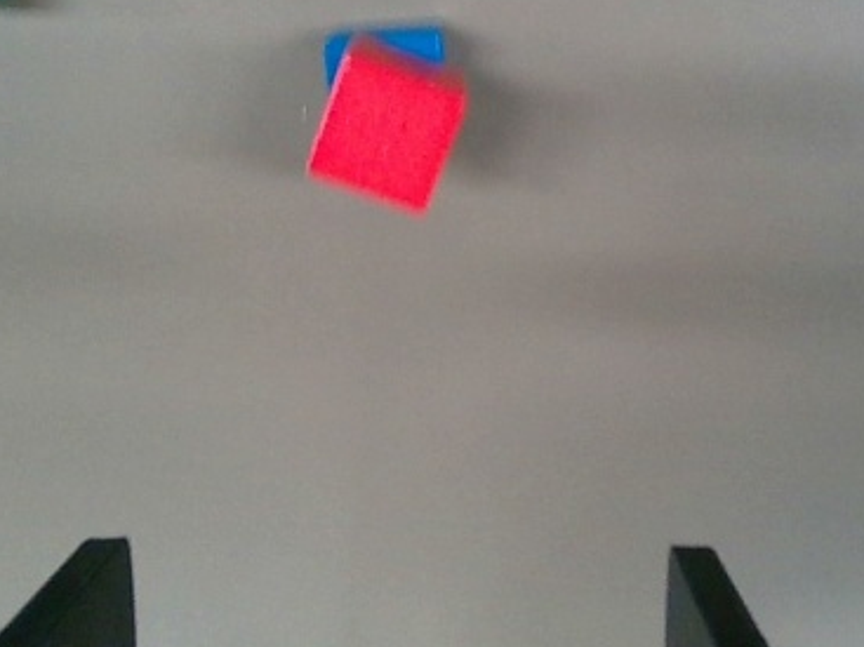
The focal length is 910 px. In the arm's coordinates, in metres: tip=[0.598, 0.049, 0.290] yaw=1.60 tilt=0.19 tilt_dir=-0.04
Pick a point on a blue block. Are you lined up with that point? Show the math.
Blue block: pixel (420, 43)
Where the gripper would land: (448, 175)
Offset right in the image ~ -0.009 m
Offset up in the image ~ 0.068 m
Image right, in the arm's axes = (cos(yaw), sin(yaw)) = (cos(1.60), sin(1.60)) = (-0.029, 1.000)
Image up, in the arm's axes = (-sin(yaw), cos(yaw)) = (-1.000, -0.029)
Move = offset right * image right + offset up * image up = -0.009 * (-0.029, 1.000) + 0.068 * (-1.000, -0.029) = (-0.068, -0.011) m
New position = tip + move = (0.598, 0.049) + (-0.068, -0.011) = (0.530, 0.038) m
Distance to move = sqrt((-0.068)**2 + (-0.011)**2) = 0.069 m
Lined up (within 0.02 m)? 0.069 >= 0.02, so no
